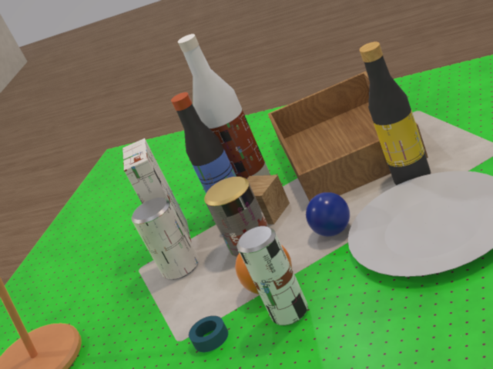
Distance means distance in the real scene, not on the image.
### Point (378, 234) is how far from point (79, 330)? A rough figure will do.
49cm.

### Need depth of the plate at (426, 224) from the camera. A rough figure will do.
107cm.

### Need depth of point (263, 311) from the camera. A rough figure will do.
105cm.

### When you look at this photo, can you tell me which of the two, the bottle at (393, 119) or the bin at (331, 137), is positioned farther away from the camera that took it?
The bin.

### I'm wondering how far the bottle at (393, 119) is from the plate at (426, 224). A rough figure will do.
17cm.

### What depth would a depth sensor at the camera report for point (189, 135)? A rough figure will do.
124cm.

